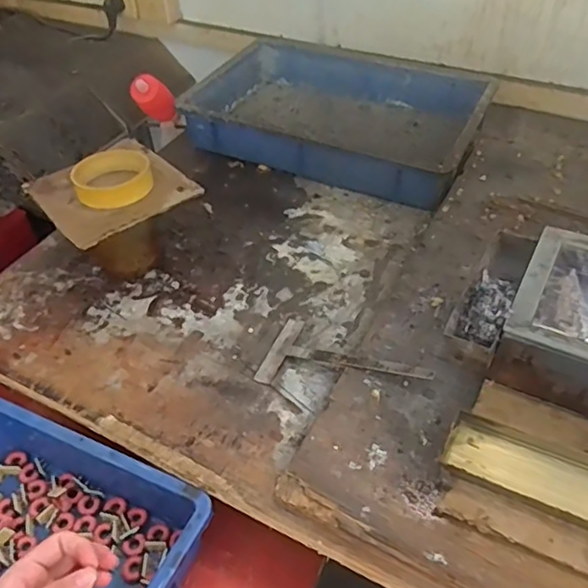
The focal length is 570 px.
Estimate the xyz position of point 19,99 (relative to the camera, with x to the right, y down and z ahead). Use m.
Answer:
(-0.519, -0.368, 1.080)

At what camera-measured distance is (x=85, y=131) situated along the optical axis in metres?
1.13

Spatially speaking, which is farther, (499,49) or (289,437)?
(499,49)

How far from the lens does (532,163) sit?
82.8cm

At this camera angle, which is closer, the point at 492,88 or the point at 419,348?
the point at 419,348

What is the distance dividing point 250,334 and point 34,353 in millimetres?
241

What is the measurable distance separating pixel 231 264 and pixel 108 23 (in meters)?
0.80

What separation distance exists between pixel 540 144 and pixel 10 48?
3.606 ft

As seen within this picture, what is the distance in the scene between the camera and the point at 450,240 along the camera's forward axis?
2.350 ft

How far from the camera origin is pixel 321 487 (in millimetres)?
491

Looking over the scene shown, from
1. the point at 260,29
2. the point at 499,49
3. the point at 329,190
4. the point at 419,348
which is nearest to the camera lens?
the point at 419,348

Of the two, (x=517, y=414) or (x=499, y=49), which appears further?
(x=499, y=49)

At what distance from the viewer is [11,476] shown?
607 millimetres

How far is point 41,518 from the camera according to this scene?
1.880 feet

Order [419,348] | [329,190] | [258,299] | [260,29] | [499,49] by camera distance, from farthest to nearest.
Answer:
1. [260,29]
2. [499,49]
3. [329,190]
4. [258,299]
5. [419,348]

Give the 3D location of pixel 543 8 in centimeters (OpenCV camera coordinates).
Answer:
(38.4, -44.0, 87.8)

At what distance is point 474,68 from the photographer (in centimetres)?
98.5

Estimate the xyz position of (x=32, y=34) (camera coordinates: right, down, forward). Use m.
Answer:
(-0.576, -0.572, 1.256)

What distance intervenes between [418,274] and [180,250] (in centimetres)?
31.1

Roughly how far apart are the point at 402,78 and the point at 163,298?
0.57 metres

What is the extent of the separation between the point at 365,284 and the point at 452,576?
0.35 m

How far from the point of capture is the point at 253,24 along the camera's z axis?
1158 millimetres

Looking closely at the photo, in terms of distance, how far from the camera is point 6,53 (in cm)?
123.0
